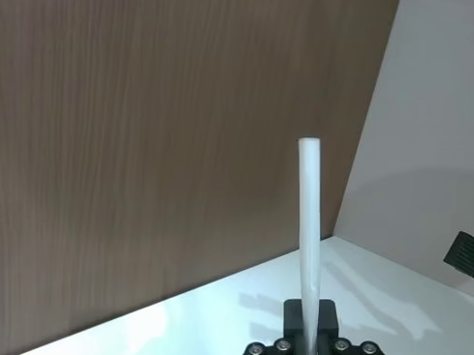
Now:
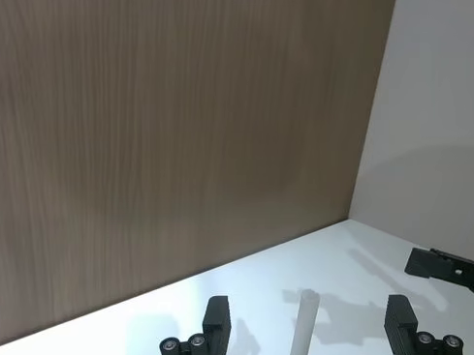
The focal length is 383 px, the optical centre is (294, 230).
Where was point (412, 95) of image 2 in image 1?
[406, 113]
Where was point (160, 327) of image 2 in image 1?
out of view
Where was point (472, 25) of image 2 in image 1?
[470, 49]
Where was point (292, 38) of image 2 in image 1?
[295, 44]
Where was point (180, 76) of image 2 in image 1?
[177, 75]
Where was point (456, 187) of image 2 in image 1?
[445, 209]
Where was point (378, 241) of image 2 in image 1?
[363, 260]
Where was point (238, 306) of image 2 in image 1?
[224, 331]
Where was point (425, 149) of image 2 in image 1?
[415, 169]
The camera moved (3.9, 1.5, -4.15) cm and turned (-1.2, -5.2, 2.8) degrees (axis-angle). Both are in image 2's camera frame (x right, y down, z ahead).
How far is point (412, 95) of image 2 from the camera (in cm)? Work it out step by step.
In image 1: (406, 113)
Lens distortion: small
Without the rotation = (406, 113) rotated by (1.2, 5.2, -2.8) degrees = (439, 94)
Parallax in x = 439 - 412 = 27 px
Pixels from centre = 439 - 294 = 145 px
Depth = (focal length · move right - pixels from centre · move ahead) / parallax = (383 · 3.9 - 145 · (-4.15)) / 27 = (1493.7 - (-601.75)) / 27 = 2095.45 / 27 = 77.6 cm
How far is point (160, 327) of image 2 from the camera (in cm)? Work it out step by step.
In image 1: out of view, so can't triangulate
Depth by eye ≈ 45.5 cm
